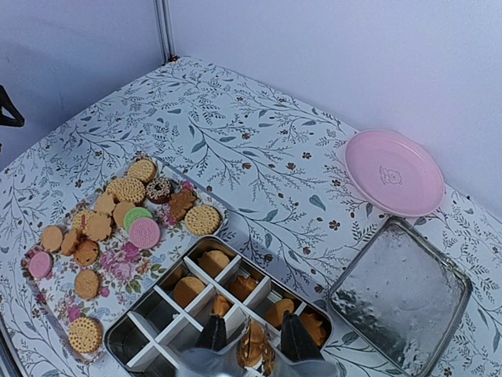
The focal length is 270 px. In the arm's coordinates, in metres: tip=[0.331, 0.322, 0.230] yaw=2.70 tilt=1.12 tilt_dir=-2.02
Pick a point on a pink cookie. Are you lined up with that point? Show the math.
Pink cookie: at (143, 231)
Going straight down, the gripper lands at: (254, 354)
Offset right in the image ≈ -0.146 m
Offset up in the image ≈ 0.153 m
Image right, in the arm's axes = (cos(yaw), sin(yaw)) = (cos(2.70), sin(2.70)) = (-0.904, 0.427)
Image up, in the arm's axes = (-sin(yaw), cos(yaw)) = (-0.427, -0.904)
Move = offset right × image right + offset up × image up = -0.146 × (-0.904, 0.427) + 0.153 × (-0.427, -0.904) = (0.067, -0.201) m
Target = tip + move = (0.331, 0.322) + (0.067, -0.201) = (0.398, 0.121) m
Length of the move = √(0.067² + (-0.201)²) = 0.212 m
Lined up (within 0.02 m)? 0.212 ≥ 0.02, so no
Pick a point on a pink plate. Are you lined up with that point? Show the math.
Pink plate: at (391, 170)
Going straight down, the gripper lands at: (254, 354)
Offset right in the image ≈ 0.253 m
Offset up in the image ≈ 0.274 m
Image right, in the arm's axes = (cos(yaw), sin(yaw)) = (cos(2.70), sin(2.70)) = (-0.904, 0.427)
Image up, in the arm's axes = (-sin(yaw), cos(yaw)) = (-0.427, -0.904)
Move = offset right × image right + offset up × image up = 0.253 × (-0.904, 0.427) + 0.274 × (-0.427, -0.904) = (-0.346, -0.140) m
Target = tip + move = (0.331, 0.322) + (-0.346, -0.140) = (-0.015, 0.182) m
Length of the move = √((-0.346)² + (-0.140)²) = 0.373 m
Lined up (within 0.02 m)? 0.373 ≥ 0.02, so no
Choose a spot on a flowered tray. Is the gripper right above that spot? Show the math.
Flowered tray: at (128, 270)
Going straight down, the gripper lands at: (254, 354)
Offset right in the image ≈ -0.166 m
Offset up in the image ≈ 0.100 m
Image right, in the arm's axes = (cos(yaw), sin(yaw)) = (cos(2.70), sin(2.70)) = (-0.904, 0.427)
Image up, in the arm's axes = (-sin(yaw), cos(yaw)) = (-0.427, -0.904)
Move = offset right × image right + offset up × image up = -0.166 × (-0.904, 0.427) + 0.100 × (-0.427, -0.904) = (0.107, -0.161) m
Target = tip + move = (0.331, 0.322) + (0.107, -0.161) = (0.438, 0.161) m
Length of the move = √(0.107² + (-0.161)²) = 0.193 m
Lined up (within 0.02 m)? 0.193 ≥ 0.02, so no
